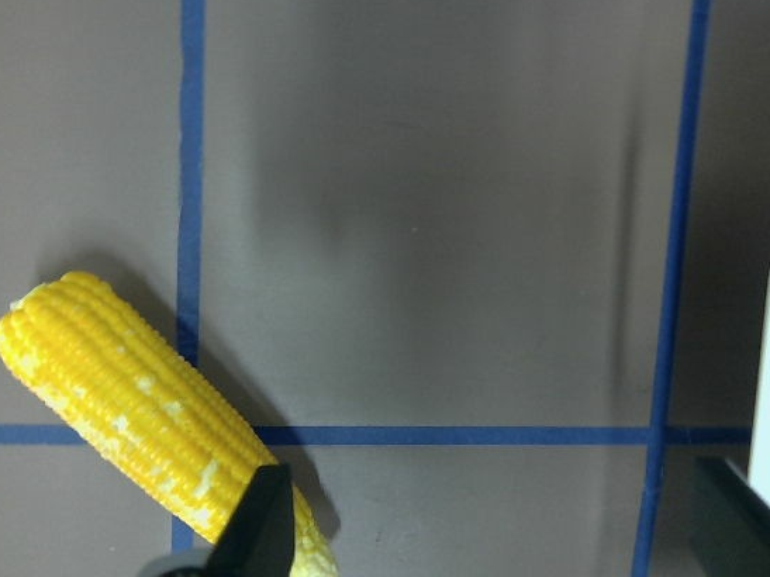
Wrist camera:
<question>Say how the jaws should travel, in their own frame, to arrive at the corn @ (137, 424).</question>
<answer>132 mm left / 26 mm down / 96 mm forward</answer>
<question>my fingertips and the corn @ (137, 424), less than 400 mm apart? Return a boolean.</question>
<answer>True</answer>
